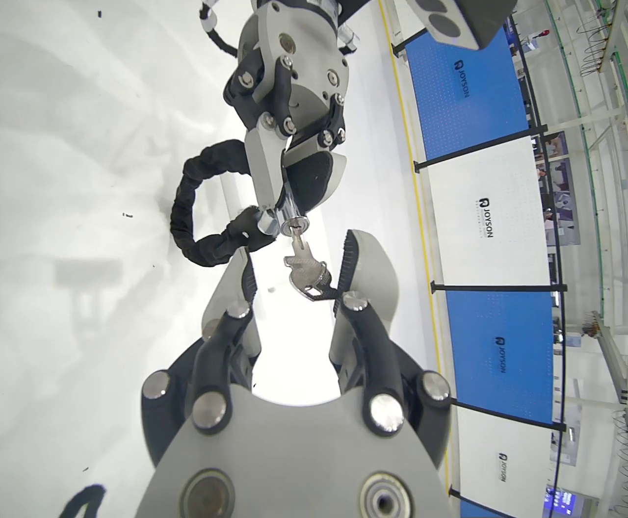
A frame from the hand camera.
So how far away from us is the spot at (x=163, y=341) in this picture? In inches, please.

13.5

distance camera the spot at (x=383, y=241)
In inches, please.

80.9

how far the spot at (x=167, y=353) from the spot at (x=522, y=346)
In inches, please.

127.3

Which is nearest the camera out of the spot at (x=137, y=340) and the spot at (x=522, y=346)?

spot at (x=137, y=340)

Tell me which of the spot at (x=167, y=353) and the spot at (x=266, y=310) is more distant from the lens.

spot at (x=266, y=310)

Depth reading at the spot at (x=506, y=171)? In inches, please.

87.9

